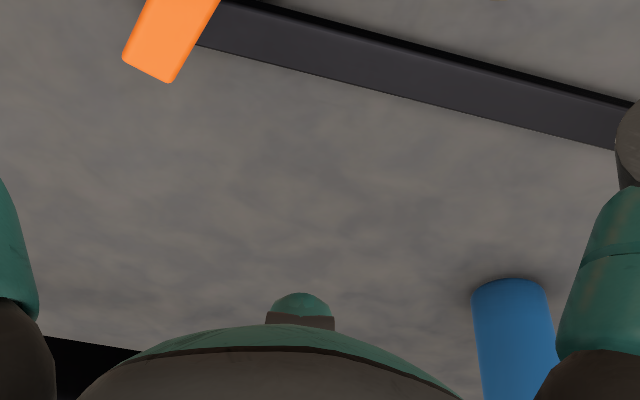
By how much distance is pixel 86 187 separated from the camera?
455 mm

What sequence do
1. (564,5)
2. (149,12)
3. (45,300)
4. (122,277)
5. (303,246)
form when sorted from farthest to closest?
(45,300), (122,277), (303,246), (564,5), (149,12)

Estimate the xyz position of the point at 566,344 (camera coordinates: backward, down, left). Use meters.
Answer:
(-0.067, 0.017, -0.030)

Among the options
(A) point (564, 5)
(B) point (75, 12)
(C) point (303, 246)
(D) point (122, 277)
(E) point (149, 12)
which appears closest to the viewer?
(E) point (149, 12)

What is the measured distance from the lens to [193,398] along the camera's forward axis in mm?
31

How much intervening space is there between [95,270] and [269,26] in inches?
13.51

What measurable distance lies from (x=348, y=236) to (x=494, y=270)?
142mm

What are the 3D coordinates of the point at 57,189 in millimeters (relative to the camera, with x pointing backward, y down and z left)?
(-459, -9, 216)

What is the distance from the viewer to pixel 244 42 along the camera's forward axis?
0.329 m

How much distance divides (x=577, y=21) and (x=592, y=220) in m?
0.192

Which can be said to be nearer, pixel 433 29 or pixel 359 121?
pixel 433 29

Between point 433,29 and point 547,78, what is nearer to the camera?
point 433,29

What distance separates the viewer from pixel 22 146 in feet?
1.387

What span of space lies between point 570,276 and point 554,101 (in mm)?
226

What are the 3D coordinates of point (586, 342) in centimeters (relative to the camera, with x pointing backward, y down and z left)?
(-6.4, 1.6, -3.0)

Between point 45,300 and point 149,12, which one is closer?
point 149,12

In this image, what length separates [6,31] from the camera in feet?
1.136

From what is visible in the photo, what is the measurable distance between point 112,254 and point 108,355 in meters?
0.905

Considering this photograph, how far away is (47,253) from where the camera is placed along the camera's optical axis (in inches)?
20.90

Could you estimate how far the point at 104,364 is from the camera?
4.273ft

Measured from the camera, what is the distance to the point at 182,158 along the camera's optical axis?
0.423 metres

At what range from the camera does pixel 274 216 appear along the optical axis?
0.470 meters

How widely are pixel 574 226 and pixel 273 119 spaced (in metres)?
0.263
